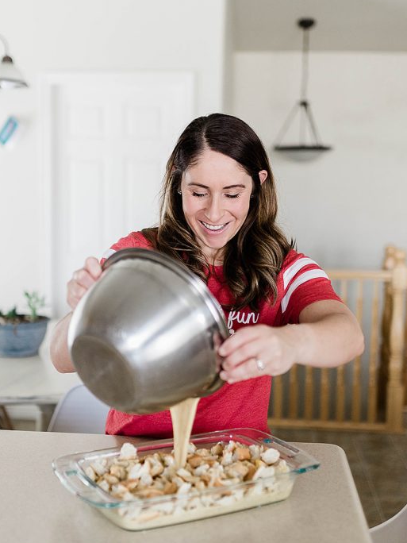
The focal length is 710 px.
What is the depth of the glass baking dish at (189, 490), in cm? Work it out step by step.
Edges: (72, 493), (317, 461)
Actual size ≈ 33.7 cm
Size in the image = √((317 − 72)² + (493 − 461)²) = 247 px
Distance = focal length × actual size / size in the image = 710 × 33.7 / 247 = 96.9 cm
